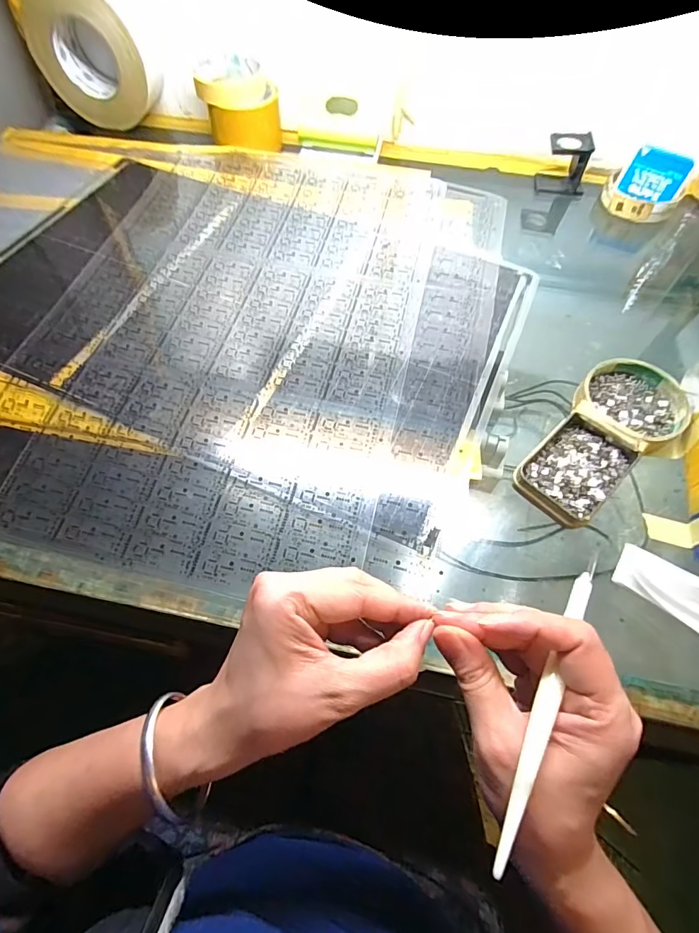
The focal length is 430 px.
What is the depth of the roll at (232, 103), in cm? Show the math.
Endpoints: (237, 54), (237, 149)
True span ≈ 11.7 cm
Span in the image = 149 - 54 = 95 px
Distance from the camera = focal length × true span / span in the image = 430 × 11.7 / 95 = 53.0 cm
